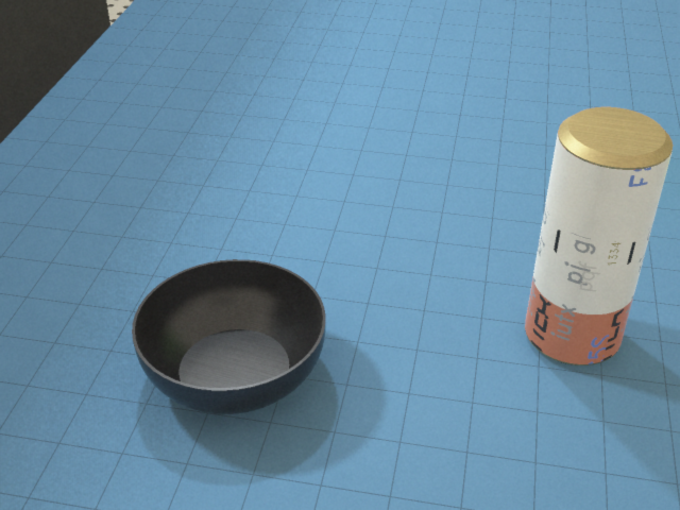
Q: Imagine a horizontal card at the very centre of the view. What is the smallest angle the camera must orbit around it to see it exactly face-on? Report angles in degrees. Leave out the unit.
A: 52
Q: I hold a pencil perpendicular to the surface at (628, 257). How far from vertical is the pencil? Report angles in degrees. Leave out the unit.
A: 90
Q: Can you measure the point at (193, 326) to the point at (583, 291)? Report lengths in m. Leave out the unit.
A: 0.211
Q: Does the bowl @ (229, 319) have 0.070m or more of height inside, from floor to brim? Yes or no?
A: no
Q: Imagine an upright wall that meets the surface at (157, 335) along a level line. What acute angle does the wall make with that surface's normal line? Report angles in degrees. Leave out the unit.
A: 57
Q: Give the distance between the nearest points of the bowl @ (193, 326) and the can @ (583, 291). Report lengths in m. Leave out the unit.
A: 0.113
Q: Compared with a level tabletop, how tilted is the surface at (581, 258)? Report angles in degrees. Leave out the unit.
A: 90
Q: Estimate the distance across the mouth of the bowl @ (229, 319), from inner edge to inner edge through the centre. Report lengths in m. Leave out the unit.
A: 0.096
